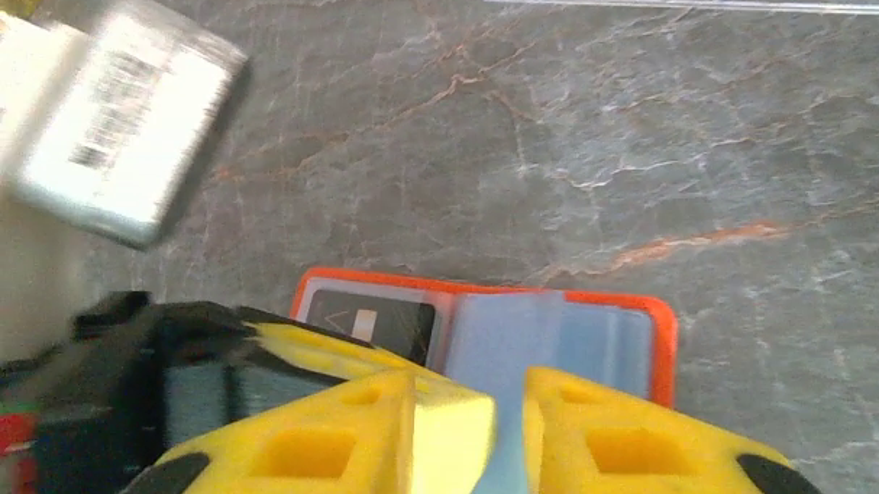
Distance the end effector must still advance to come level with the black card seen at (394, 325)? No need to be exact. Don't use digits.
Three inches
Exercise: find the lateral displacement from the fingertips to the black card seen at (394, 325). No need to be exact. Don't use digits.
One inch left
